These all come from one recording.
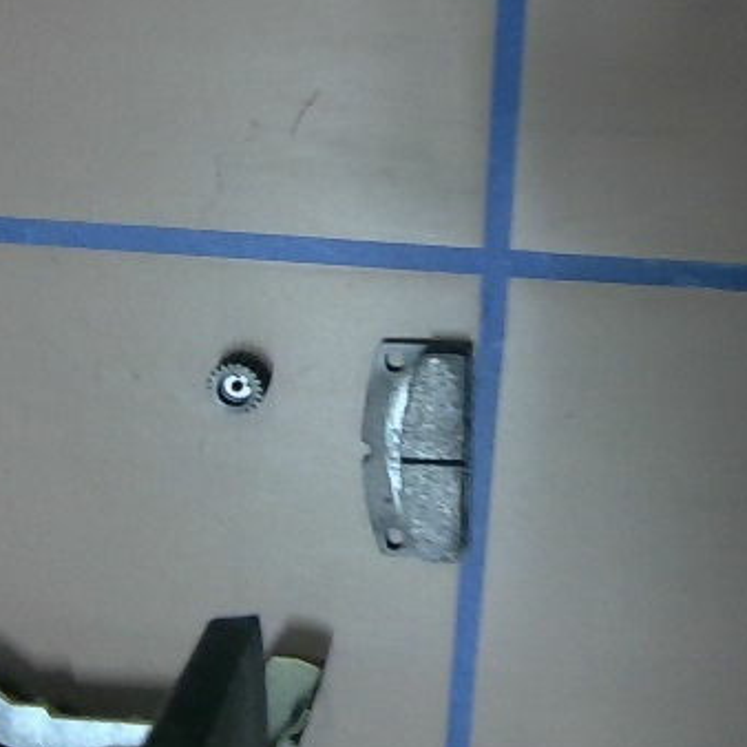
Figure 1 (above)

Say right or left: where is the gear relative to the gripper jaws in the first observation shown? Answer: Left
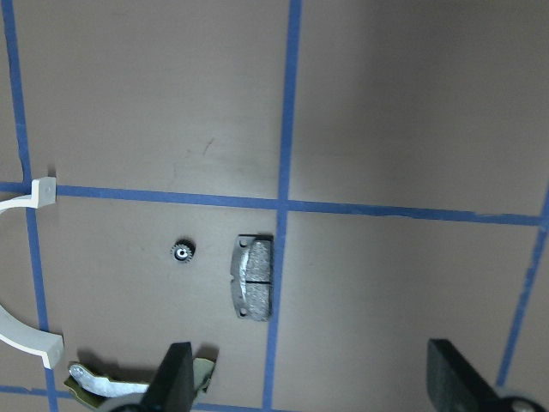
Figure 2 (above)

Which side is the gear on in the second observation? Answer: Left
